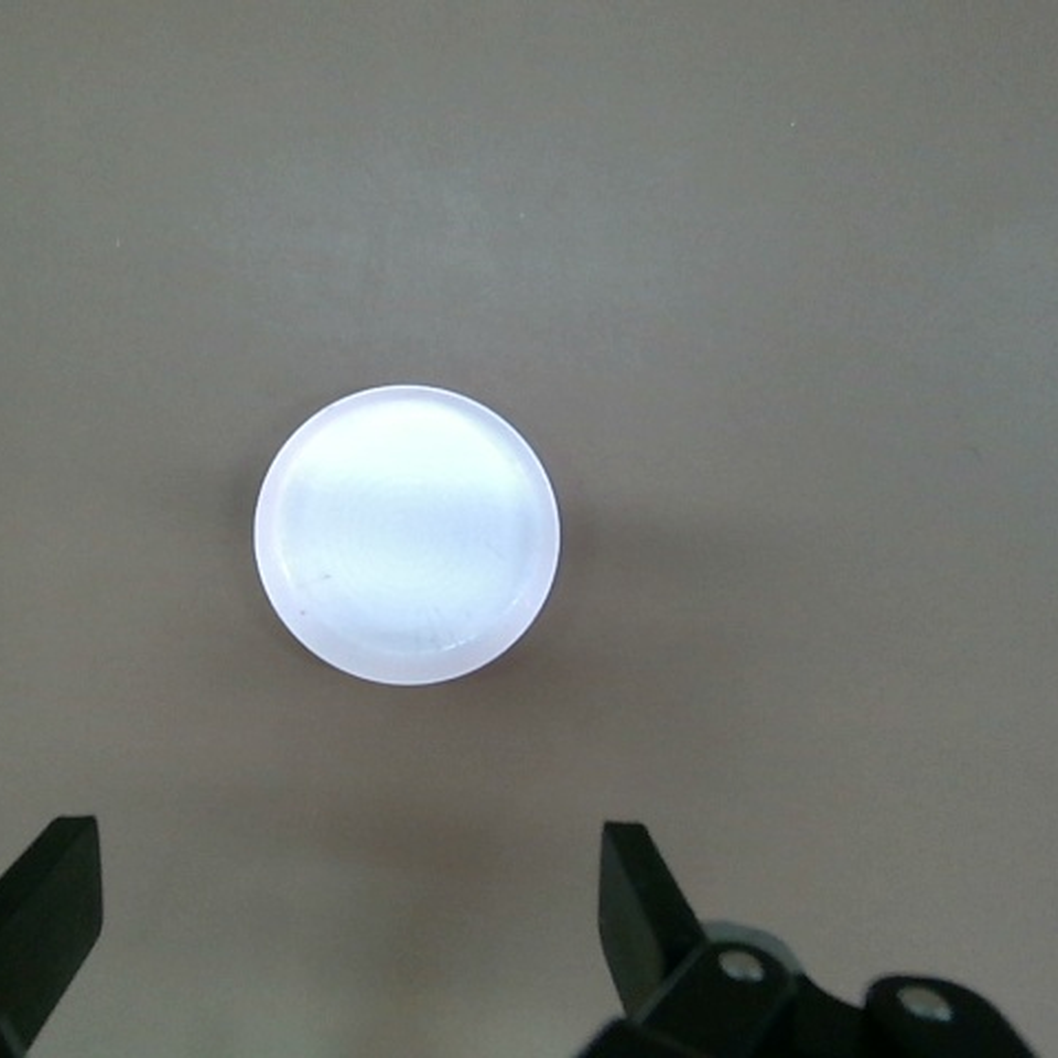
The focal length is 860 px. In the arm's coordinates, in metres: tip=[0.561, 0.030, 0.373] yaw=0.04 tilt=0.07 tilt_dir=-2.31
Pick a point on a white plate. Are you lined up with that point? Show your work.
White plate: pixel (406, 538)
Going straight down, the gripper lands at: (421, 529)
Gap right in the picture ≈ -0.009 m
Gap up in the picture ≈ -0.006 m
Picture right, in the arm's axes = (cos(yaw), sin(yaw)) = (cos(0.04), sin(0.04)) = (0.999, 0.040)
Picture up, in the arm's axes = (-sin(yaw), cos(yaw)) = (-0.040, 0.999)
Move = gap right × picture right + gap up × picture up = -0.009 × (0.999, 0.040) + (-0.006) × (-0.040, 0.999) = (-0.009, -0.006) m
Goal = tip + move = (0.561, 0.030) + (-0.009, -0.006) = (0.552, 0.024) m
Distance to move = √((-0.009)² + (-0.006)²) = 0.011 m
Lined up (within 0.02 m)? 0.011 < 0.02, so yes
